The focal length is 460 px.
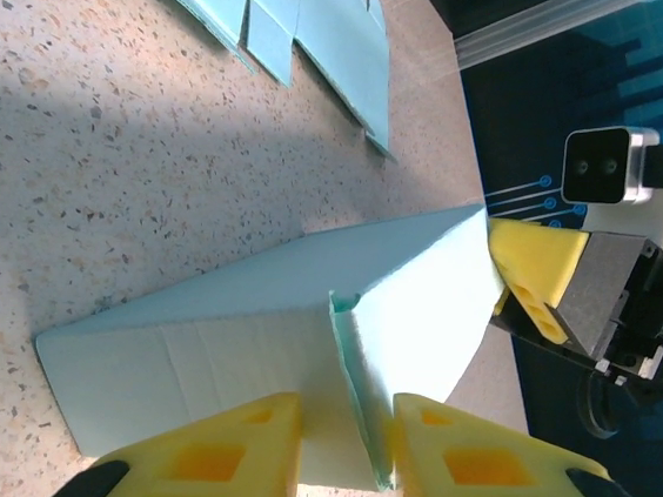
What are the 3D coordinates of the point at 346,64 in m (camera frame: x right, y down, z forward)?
(0.012, -0.143, 0.355)

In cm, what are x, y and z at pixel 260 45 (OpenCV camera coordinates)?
(-4.0, -11.5, 25.8)

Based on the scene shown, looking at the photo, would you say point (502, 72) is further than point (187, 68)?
Yes

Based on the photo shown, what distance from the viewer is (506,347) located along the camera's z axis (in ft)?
2.142

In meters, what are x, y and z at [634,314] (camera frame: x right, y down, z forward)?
(0.145, 0.031, 0.214)

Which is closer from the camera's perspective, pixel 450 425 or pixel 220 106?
pixel 450 425

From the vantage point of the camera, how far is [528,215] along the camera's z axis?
2.410ft

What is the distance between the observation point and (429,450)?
0.220ft

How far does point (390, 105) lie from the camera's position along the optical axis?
0.434m

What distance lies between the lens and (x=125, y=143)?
0.175 m

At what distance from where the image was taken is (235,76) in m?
0.241

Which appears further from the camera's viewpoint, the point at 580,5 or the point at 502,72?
the point at 502,72

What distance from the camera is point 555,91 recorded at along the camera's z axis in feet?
2.374

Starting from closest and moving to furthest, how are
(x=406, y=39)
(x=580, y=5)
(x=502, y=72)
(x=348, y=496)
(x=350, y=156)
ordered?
(x=348, y=496), (x=350, y=156), (x=406, y=39), (x=580, y=5), (x=502, y=72)

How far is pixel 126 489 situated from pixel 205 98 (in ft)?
0.631

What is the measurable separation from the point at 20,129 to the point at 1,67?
20 mm

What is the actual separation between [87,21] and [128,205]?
70 millimetres

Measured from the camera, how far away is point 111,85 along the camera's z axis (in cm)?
17.4

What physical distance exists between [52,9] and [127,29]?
1.21 inches

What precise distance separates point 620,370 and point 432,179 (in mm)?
305

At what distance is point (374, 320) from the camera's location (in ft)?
0.307

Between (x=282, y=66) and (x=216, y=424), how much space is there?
239 millimetres

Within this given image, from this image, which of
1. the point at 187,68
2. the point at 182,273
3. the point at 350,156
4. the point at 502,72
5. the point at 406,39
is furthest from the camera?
the point at 502,72
